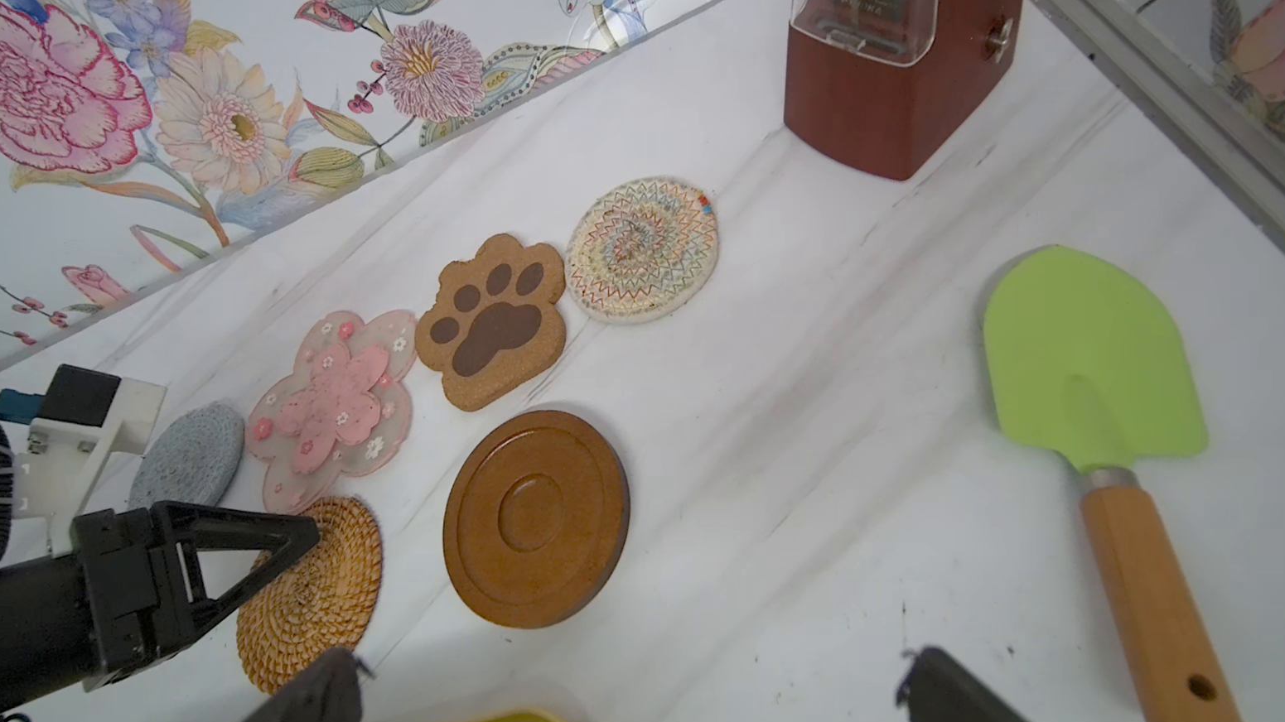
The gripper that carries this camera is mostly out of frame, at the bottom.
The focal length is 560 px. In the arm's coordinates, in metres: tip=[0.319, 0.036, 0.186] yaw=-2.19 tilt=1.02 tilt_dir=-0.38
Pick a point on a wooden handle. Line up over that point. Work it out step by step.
Wooden handle: pixel (1190, 709)
Going straight down, the gripper lands at: (764, 689)
Gap right in the image ~ 0.129 m
Gap up in the image ~ -0.006 m
Image right, in the arm's axes = (cos(yaw), sin(yaw)) = (cos(-2.19), sin(-2.19)) = (-0.580, -0.814)
Image up, in the arm's axes = (-sin(yaw), cos(yaw)) = (0.814, -0.580)
Move = gap right * image right + gap up * image up = 0.129 * (-0.580, -0.814) + (-0.006) * (0.814, -0.580) = (-0.080, -0.102) m
Goal = tip + move = (0.319, 0.036) + (-0.080, -0.102) = (0.239, -0.066) m
Distance to move = sqrt((-0.080)**2 + (-0.102)**2) = 0.130 m
Lined up already (within 0.02 m)? 0.130 >= 0.02, so no
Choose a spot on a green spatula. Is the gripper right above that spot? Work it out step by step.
Green spatula: pixel (1091, 377)
Going straight down, the gripper lands at: (764, 689)
Gap right in the image ~ 0.153 m
Gap up in the image ~ 0.109 m
Image right, in the arm's axes = (cos(yaw), sin(yaw)) = (cos(-2.19), sin(-2.19)) = (-0.580, -0.814)
Image up, in the arm's axes = (-sin(yaw), cos(yaw)) = (0.814, -0.580)
Move = gap right * image right + gap up * image up = 0.153 * (-0.580, -0.814) + 0.109 * (0.814, -0.580) = (0.000, -0.188) m
Goal = tip + move = (0.319, 0.036) + (0.000, -0.188) = (0.319, -0.152) m
Distance to move = sqrt(0.000**2 + (-0.188)**2) = 0.188 m
Lined up (within 0.02 m)? 0.188 >= 0.02, so no
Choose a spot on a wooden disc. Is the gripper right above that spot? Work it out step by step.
Wooden disc: pixel (539, 502)
Going straight down, the gripper lands at: (764, 689)
Gap right in the image ~ -0.111 m
Gap up in the image ~ 0.087 m
Image right, in the arm's axes = (cos(yaw), sin(yaw)) = (cos(-2.19), sin(-2.19)) = (-0.580, -0.814)
Image up, in the arm's axes = (-sin(yaw), cos(yaw)) = (0.814, -0.580)
Move = gap right * image right + gap up * image up = -0.111 * (-0.580, -0.814) + 0.087 * (0.814, -0.580) = (0.135, 0.040) m
Goal = tip + move = (0.319, 0.036) + (0.135, 0.040) = (0.454, 0.076) m
Distance to move = sqrt(0.135**2 + 0.040**2) = 0.141 m
Lined up (within 0.02 m)? 0.141 >= 0.02, so no
